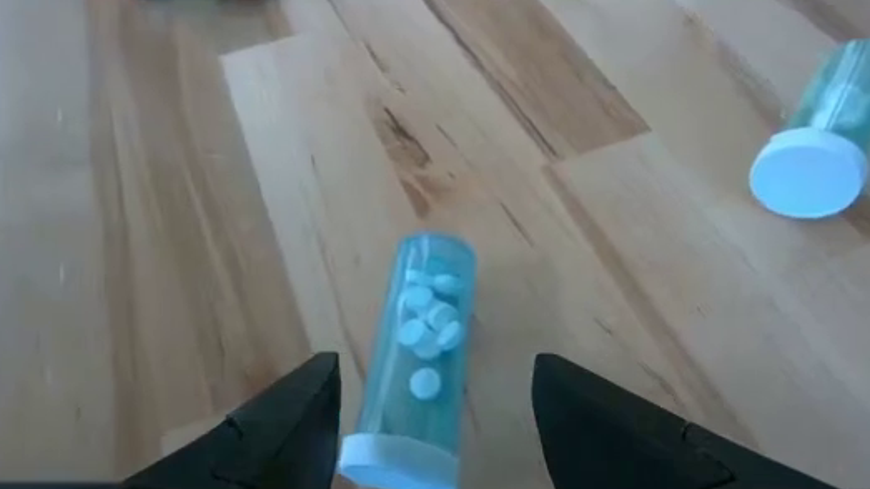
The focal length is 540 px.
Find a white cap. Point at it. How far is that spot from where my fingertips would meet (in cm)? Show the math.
Where the fingertips would meet: pixel (447, 379), depth ~ 11.0 cm
White cap: pixel (810, 165), depth ~ 14.9 cm
Forward = object depth - fingertip depth = 14.9 - 11.0 = 3.9 cm
Right of the fingertips ~ 10.6 cm
Down from the fingertips ~ -5.3 cm
Total distance = sqrt(forward**2 + right**2 + down**2) = sqrt(3.9**2 + 10.6**2 + (-5.3)**2) = 12.5 cm
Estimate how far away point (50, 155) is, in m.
0.192
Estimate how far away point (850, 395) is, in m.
0.136
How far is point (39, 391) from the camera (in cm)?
14.7
